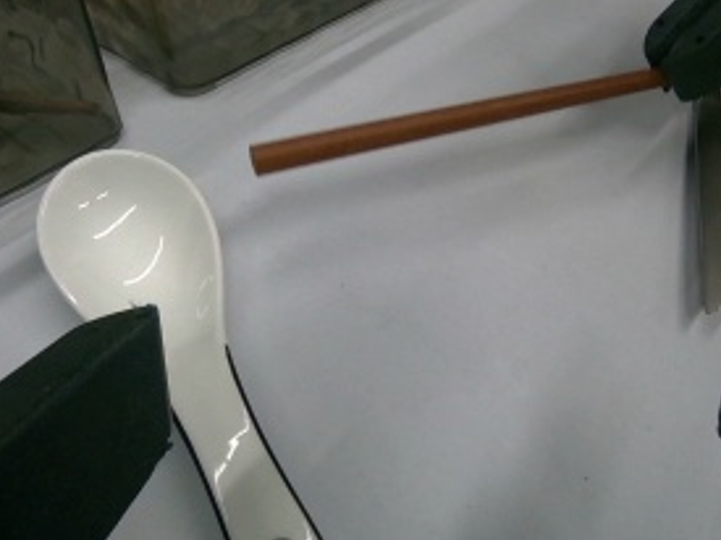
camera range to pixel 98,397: 7.0cm.
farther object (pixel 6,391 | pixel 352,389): Pixel 352,389.
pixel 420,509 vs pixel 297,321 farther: Pixel 297,321.
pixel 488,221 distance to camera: 18.5cm.
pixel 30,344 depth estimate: 14.8cm.
